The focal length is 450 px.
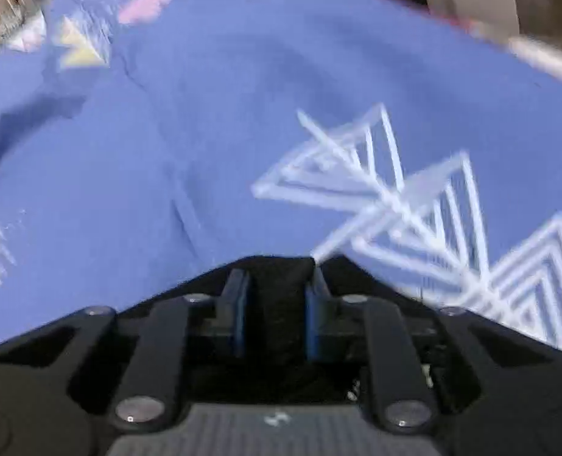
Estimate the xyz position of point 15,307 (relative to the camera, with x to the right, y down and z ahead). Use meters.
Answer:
(-0.186, 0.061, 0.280)

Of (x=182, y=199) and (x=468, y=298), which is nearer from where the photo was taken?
(x=468, y=298)

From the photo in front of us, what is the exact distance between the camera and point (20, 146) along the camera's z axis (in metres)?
0.499

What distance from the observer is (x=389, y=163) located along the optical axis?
0.214m

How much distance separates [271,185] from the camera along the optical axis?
237mm

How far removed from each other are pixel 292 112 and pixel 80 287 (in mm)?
172

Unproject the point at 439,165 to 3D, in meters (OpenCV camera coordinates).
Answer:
(0.074, -0.028, 0.201)

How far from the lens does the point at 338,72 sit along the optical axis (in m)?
0.286

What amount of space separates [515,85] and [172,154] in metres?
0.235

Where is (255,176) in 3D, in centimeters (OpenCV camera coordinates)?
(-1.4, -2.8, 24.8)

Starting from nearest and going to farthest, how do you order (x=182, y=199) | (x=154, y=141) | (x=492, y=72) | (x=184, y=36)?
1. (x=492, y=72)
2. (x=182, y=199)
3. (x=154, y=141)
4. (x=184, y=36)

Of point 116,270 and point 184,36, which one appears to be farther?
point 184,36

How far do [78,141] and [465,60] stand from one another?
0.382 meters

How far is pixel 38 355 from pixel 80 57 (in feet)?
1.780

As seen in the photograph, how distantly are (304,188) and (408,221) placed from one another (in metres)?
0.059

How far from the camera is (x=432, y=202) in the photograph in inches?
7.42

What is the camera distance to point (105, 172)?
1.186 ft

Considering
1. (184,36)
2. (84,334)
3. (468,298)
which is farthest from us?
(184,36)

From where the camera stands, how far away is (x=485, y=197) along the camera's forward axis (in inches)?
7.06

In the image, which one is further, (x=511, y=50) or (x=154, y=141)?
(x=154, y=141)

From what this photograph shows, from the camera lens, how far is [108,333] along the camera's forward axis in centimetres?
7.9

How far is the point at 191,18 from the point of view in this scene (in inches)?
18.69

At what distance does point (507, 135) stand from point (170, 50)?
1.288 ft
